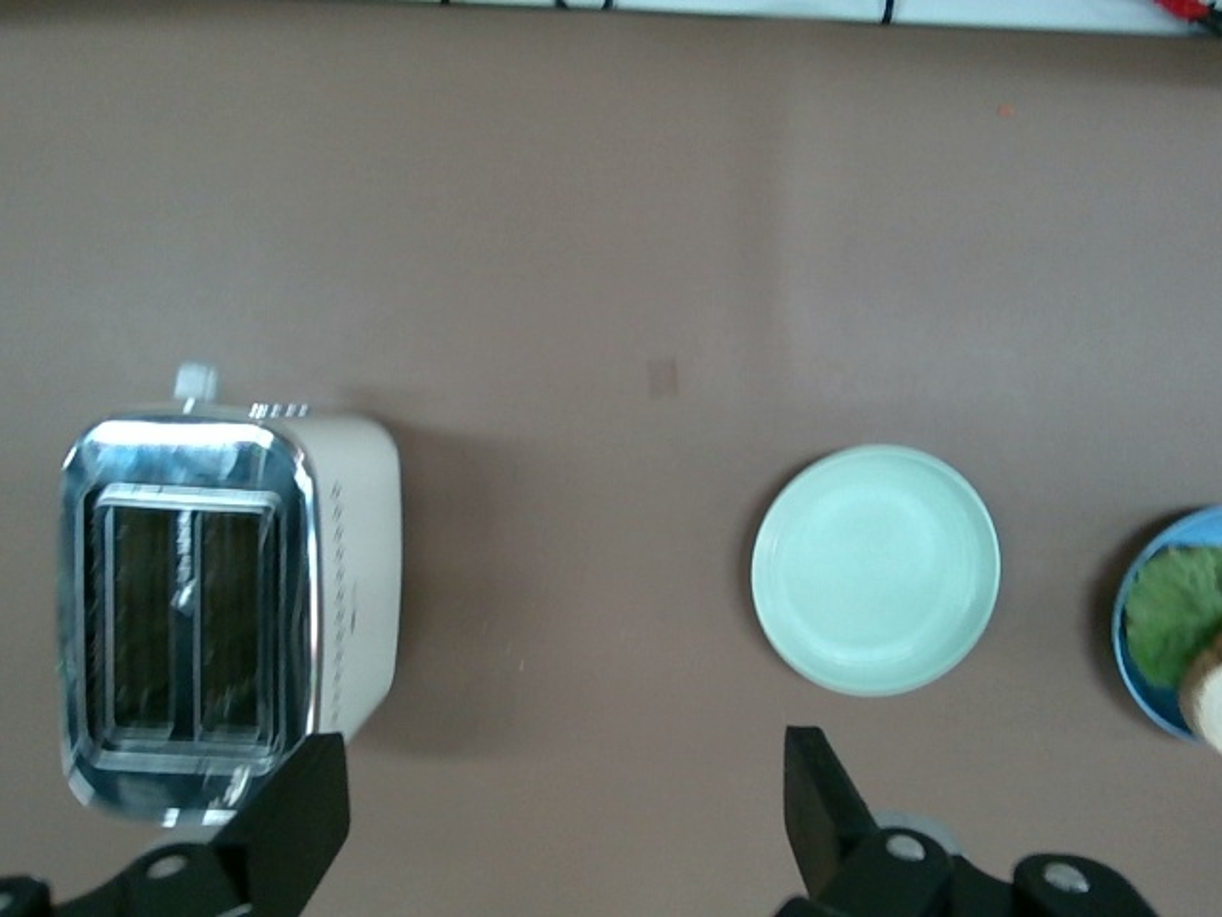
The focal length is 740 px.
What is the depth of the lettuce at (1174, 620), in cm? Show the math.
True size ≈ 10.7 cm
Opposite edges: (1174, 549), (1174, 686)
Size in the image = 686 - 549 = 137 px
Distance = focal length × true size / size in the image = 740 × 10.7 / 137 = 57.8 cm
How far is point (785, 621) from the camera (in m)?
0.60
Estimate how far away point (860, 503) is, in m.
0.60
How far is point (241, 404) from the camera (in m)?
0.60
